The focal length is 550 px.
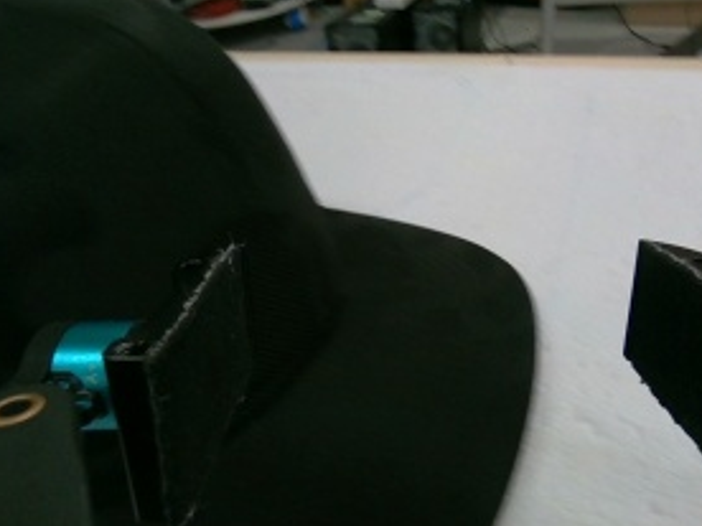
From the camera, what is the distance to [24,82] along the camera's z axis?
0.130 m

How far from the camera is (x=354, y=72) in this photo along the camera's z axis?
42.9 centimetres

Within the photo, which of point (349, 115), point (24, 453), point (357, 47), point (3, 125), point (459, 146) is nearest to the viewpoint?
point (24, 453)

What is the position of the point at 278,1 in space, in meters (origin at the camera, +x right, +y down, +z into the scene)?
(-0.361, -1.320, 2.770)

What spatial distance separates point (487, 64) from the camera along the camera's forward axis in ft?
1.321

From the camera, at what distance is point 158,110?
140 millimetres

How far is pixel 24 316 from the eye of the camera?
0.410 feet

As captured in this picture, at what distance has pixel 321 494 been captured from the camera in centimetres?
15.5

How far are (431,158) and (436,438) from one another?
0.179 metres

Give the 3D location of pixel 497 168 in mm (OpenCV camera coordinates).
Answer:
(77, -49, 285)

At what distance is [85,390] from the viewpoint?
73mm

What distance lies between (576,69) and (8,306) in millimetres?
367

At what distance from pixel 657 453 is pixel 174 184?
15.2 centimetres

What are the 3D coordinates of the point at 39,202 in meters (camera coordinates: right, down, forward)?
(-0.071, -0.014, 0.130)

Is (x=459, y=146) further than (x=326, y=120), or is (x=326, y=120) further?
(x=326, y=120)

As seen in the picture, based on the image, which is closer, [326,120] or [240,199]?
[240,199]

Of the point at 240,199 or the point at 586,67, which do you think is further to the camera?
the point at 586,67

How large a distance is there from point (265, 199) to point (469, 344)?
8.4 centimetres

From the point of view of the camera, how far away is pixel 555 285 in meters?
0.211

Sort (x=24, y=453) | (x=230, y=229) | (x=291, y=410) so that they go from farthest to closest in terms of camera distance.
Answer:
(x=291, y=410) > (x=230, y=229) > (x=24, y=453)

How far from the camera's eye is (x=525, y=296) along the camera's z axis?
20.2cm

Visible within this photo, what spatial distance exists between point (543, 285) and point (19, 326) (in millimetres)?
171

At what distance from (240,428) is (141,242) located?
0.226 ft
